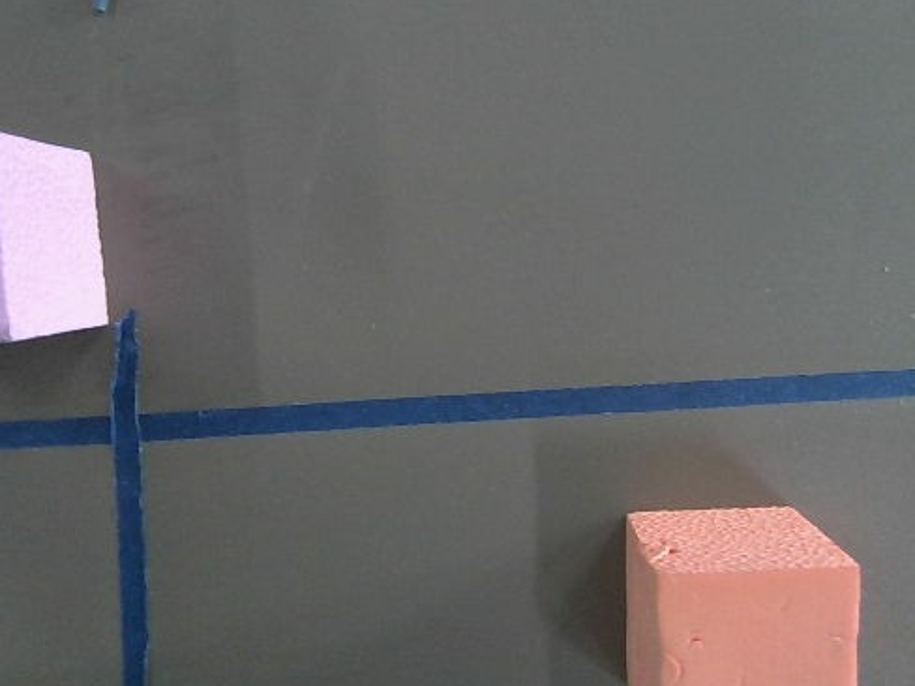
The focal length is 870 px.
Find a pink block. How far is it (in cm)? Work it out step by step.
Position in the image: (14, 267)
Edge pixels: (15, 137), (15, 340)
Size in pixels = 340 - 137 = 203 px
Real size: about 6.2 cm
Depth = focal length * real size / size in pixels = 870 * 6.2 / 203 = 26.6 cm
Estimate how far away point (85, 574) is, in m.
0.302
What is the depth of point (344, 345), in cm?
30.3
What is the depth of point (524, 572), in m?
0.304
